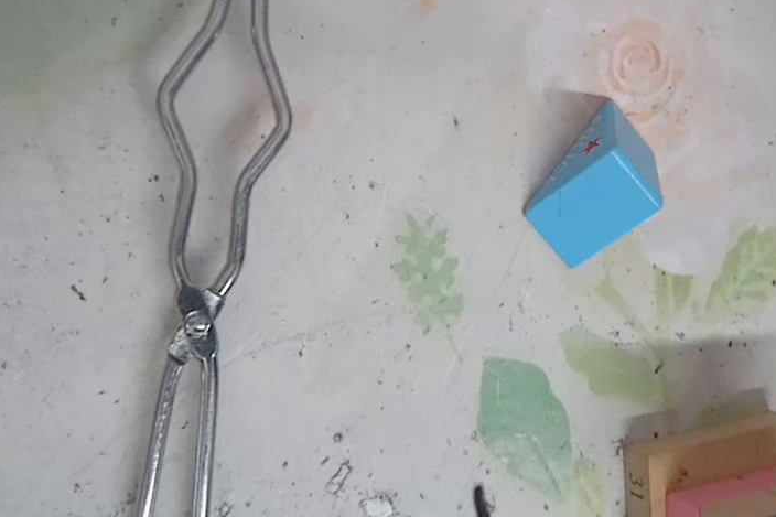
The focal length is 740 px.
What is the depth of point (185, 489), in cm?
20.4
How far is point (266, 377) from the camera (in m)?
0.215
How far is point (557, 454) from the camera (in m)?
0.257
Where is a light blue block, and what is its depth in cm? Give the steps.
Pixel: (600, 193)
Opposite edges: (566, 156), (632, 230)
Apparent size = √((632 − 566)² + (230 − 156)²) = 99 px
Physical size ≈ 3.2 cm
Distance from the camera = focal length × physical size ÷ apparent size = 740 × 3.2 ÷ 99 = 23.9 cm
